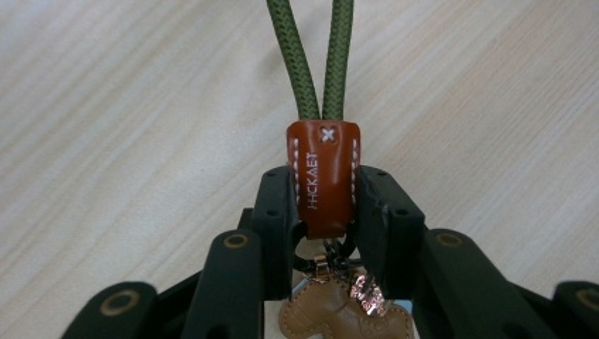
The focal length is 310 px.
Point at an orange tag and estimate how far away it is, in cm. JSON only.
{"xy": [322, 140], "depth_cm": 8.9}
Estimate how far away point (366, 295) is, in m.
0.085
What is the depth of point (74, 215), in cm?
13.1
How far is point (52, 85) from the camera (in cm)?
13.5
